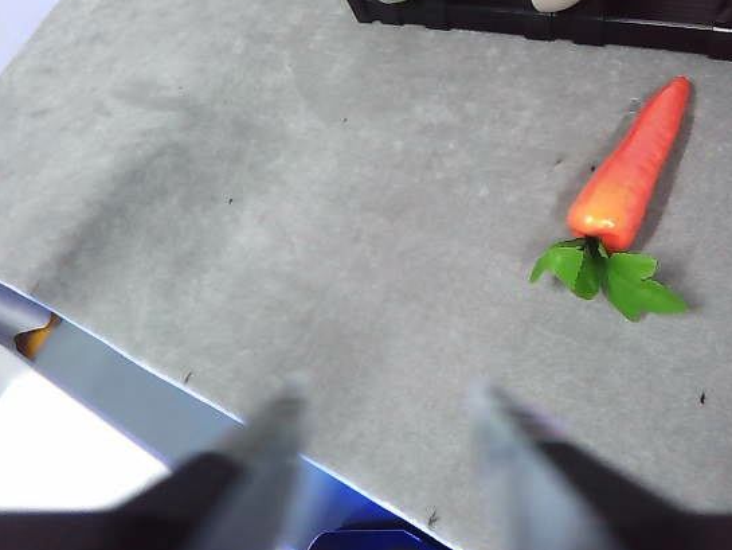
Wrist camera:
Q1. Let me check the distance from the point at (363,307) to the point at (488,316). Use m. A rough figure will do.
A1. Somewhere around 0.09 m.

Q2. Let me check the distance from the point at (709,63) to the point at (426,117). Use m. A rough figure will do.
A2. Somewhere around 0.20 m.

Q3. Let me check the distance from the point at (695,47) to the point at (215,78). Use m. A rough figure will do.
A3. Somewhere around 0.43 m.

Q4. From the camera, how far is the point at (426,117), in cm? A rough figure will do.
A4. Around 48 cm.

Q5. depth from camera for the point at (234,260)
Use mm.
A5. Roughly 501 mm.

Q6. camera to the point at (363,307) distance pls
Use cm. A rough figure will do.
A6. 43 cm or so.

